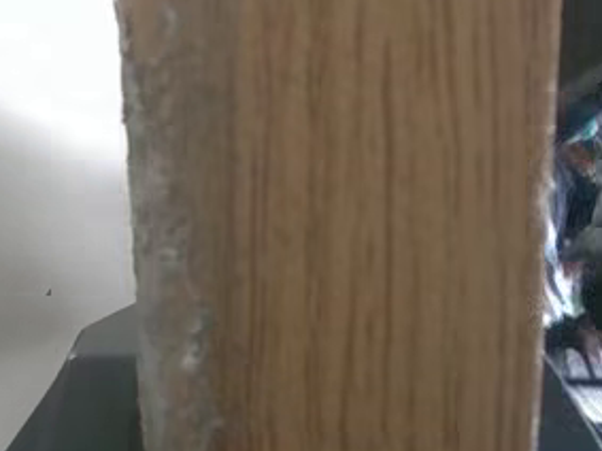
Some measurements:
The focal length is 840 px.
- the surface at (166,98) ↔ the surface at (532,322) distance: 2.8 cm
- line length the surface at (290,281) to the surface at (524,320): 1.6 cm
- the surface at (3,88) depth: 20.4 cm
- depth to the surface at (228,96): 5.4 cm
- the surface at (532,322) depth (from camera): 5.8 cm
